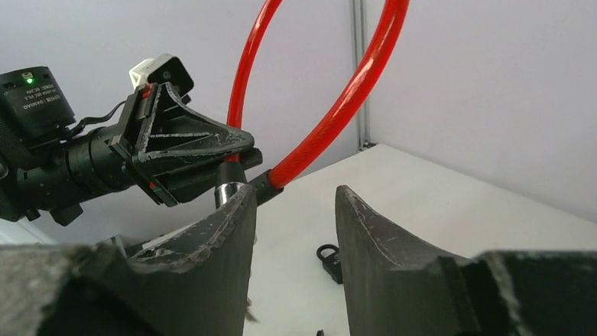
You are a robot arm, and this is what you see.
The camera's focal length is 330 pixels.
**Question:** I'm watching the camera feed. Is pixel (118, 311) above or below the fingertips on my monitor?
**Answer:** Below

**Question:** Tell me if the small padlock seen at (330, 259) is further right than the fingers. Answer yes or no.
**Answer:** Yes

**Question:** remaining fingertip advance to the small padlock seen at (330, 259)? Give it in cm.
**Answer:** ~13.0 cm

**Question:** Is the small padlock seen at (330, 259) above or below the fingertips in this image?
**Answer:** Below

